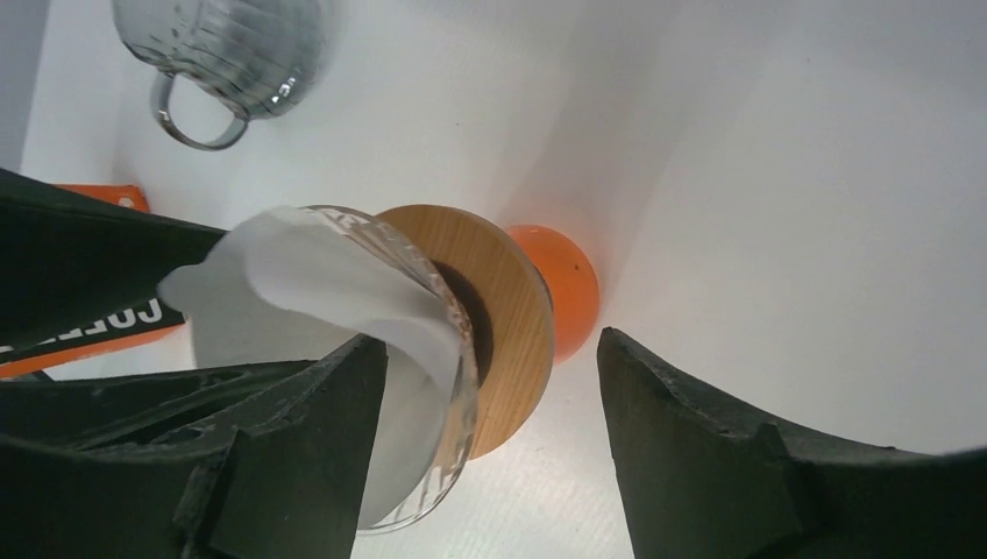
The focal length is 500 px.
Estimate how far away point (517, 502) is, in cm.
33.6
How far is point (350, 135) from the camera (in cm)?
36.2
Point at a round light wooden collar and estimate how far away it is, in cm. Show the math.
Pixel: (518, 308)
Edges: (446, 207), (527, 420)
Size in pixels = sqrt((527 - 446)^2 + (420 - 207)^2) = 228 px
True size: about 8.3 cm
Depth = focal length * true size / size in pixels = 500 * 8.3 / 228 = 18.2 cm
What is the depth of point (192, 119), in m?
0.417
